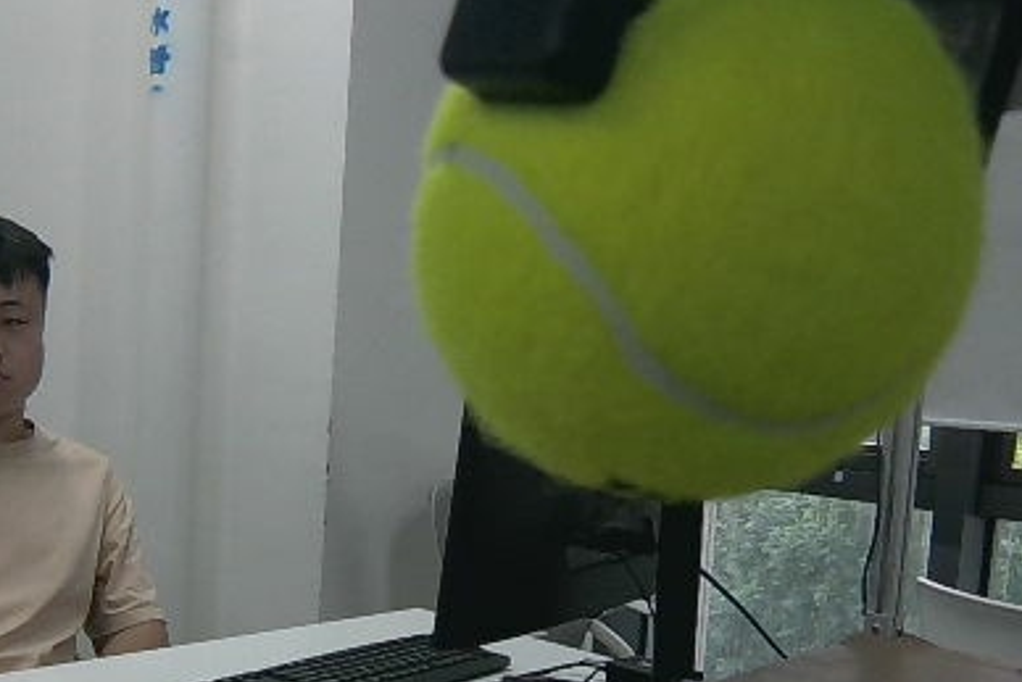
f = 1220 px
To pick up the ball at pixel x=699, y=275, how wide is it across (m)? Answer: 0.066
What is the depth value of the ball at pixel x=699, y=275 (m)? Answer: 0.126
